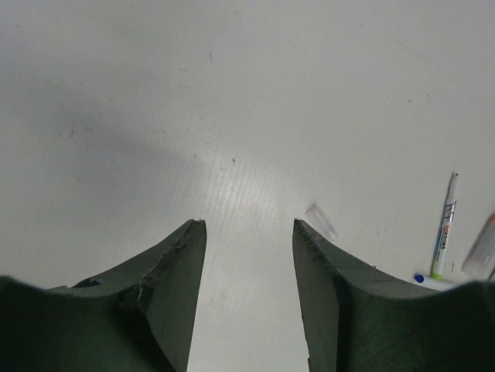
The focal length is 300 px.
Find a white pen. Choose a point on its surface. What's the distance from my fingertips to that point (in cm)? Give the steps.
Where the fingertips would meet: pixel (248, 225), depth ~ 14.9 cm
White pen: pixel (445, 225), depth ~ 36.5 cm
Ahead = object depth - fingertip depth = 36.5 - 14.9 = 21.6 cm
Right of the fingertips ~ 24.0 cm
Down from the fingertips ~ 2.6 cm
Total distance = sqrt(ahead**2 + right**2 + down**2) = sqrt(21.6**2 + 24.0**2 + 2.6**2) = 32.4 cm
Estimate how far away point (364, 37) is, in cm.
30.3
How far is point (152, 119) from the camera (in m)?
0.254
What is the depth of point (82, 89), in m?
0.235
